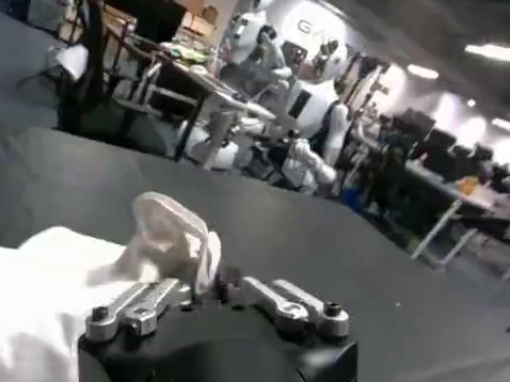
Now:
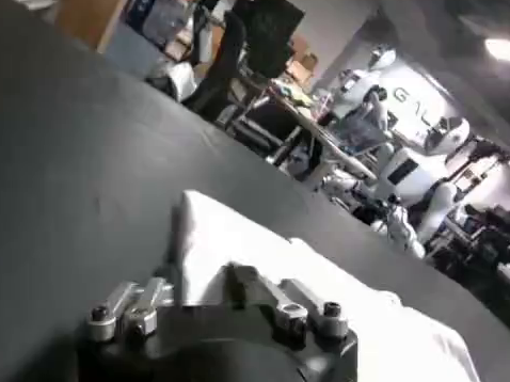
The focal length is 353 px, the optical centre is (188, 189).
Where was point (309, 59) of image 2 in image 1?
[209, 11]
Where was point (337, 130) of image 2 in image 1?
[232, 80]
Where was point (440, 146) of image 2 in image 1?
[325, 72]
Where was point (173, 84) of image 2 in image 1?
[68, 72]
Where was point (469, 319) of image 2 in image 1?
[319, 241]
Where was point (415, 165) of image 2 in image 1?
[309, 96]
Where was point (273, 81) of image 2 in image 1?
[163, 45]
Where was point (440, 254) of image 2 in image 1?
[362, 167]
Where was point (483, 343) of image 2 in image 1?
[325, 261]
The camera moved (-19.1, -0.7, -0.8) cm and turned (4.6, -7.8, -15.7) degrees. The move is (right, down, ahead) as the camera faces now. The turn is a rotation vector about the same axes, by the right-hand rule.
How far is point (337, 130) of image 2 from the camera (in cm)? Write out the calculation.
In image 1: (232, 80)
Lens distortion: small
Corrected for the turn = (232, 80) rotated by (-4.6, 7.8, 15.7) degrees = (305, 130)
Parallax in x = 305 - 337 = -32 px
Pixels from centre = 305 - 188 = 117 px
Depth = (focal length * move right - pixels from centre * move ahead) / parallax = (353 * (-19.1) - 117 * (-0.8)) / (-32) = (-6742.3 - (-93.6)) / (-32) = -6648.7 / (-32) = 207.8 cm
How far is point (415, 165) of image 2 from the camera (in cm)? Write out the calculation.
In image 1: (309, 96)
Lens distortion: small
Corrected for the turn = (309, 96) rotated by (-4.6, 7.8, 15.7) degrees = (381, 165)
Parallax in x = 381 - 415 = -34 px
Pixels from centre = 381 - 188 = 193 px
Depth = (focal length * move right - pixels from centre * move ahead) / parallax = (353 * (-19.1) - 193 * (-0.8)) / (-34) = (-6742.3 - (-154.4)) / (-34) = -6587.9 / (-34) = 193.8 cm
